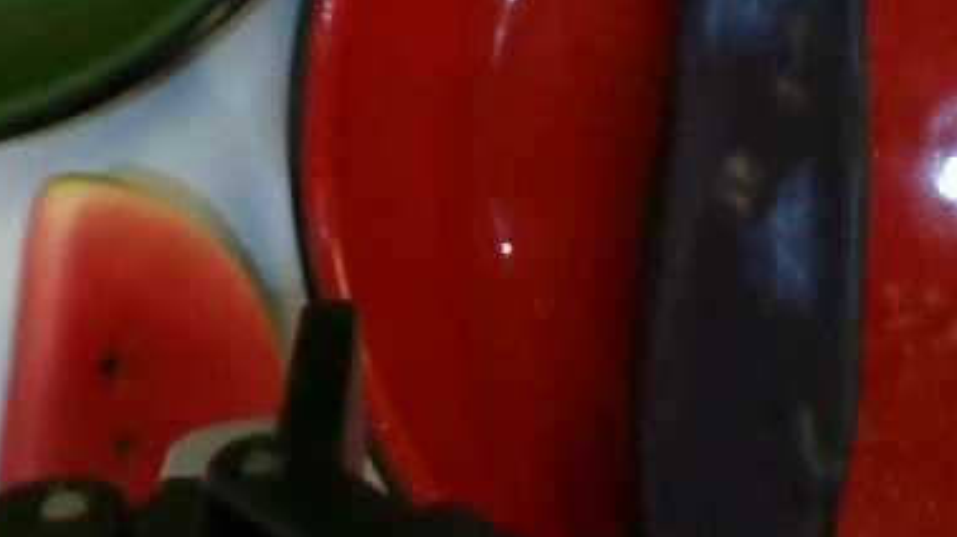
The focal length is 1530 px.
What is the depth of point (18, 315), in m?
0.253
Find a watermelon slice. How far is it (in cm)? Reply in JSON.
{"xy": [145, 340], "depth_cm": 26.3}
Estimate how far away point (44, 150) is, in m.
0.332
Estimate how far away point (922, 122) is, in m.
0.298
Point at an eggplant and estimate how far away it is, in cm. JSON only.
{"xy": [758, 234], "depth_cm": 26.7}
